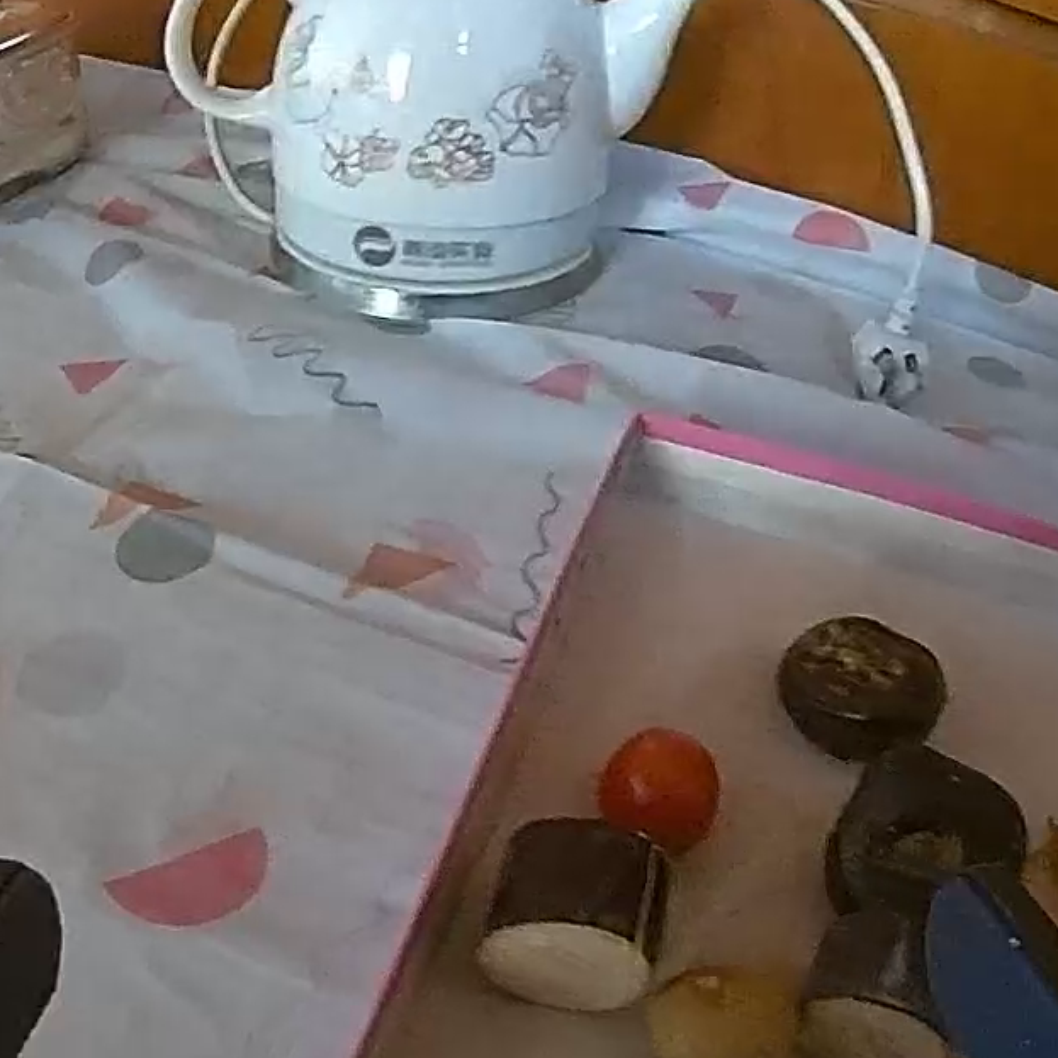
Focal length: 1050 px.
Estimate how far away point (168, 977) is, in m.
0.20
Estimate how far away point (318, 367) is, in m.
0.36
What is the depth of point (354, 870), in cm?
22.4
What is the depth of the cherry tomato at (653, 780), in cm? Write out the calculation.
Actual size ≈ 2.6 cm
Edges: (611, 757), (713, 814)
Size in pixels = sqrt((713 - 611)^2 + (814 - 757)^2) = 117 px
Depth = focal length * actual size / size in pixels = 1050 * 2.6 / 117 = 23.3 cm
